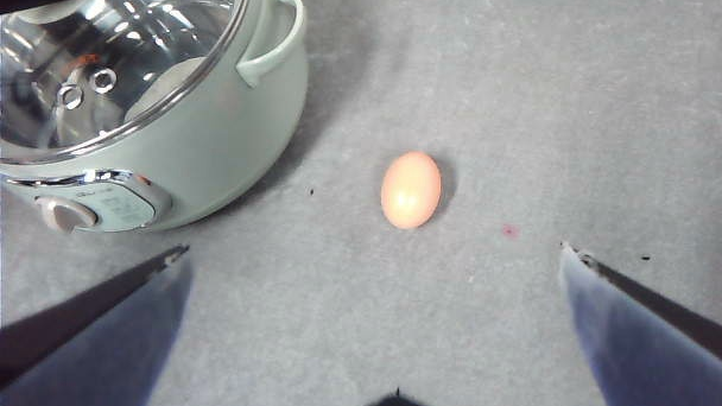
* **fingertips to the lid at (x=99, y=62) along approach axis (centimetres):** 34.8
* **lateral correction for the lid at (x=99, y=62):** left
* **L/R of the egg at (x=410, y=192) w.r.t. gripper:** right
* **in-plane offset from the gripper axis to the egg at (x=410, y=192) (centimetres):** 1.4 right, 8.7 down
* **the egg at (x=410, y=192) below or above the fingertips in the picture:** above
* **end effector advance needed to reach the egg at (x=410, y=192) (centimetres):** 23.4
